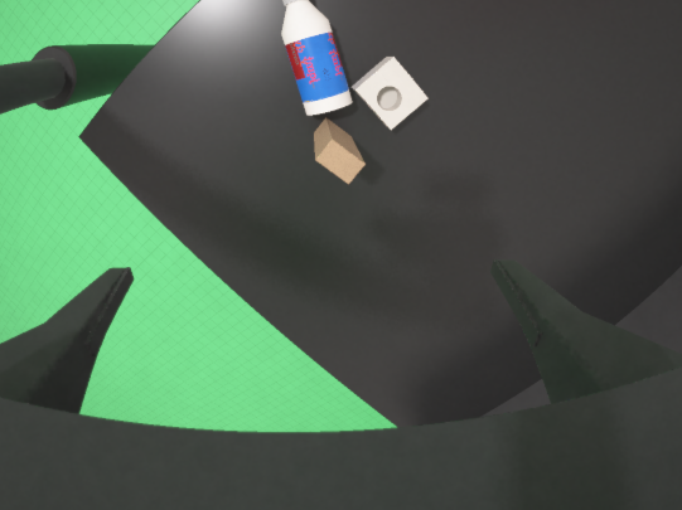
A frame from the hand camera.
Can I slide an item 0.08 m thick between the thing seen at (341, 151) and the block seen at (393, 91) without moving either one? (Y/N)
N

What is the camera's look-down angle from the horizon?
~61 degrees

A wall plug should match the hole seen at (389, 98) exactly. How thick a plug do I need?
~0.03 m

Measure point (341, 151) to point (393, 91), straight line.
~0.15 m

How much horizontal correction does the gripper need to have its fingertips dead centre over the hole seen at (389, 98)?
~0.09 m

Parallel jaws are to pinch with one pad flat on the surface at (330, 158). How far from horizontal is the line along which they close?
~90 degrees

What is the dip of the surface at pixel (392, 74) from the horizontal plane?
~0 degrees

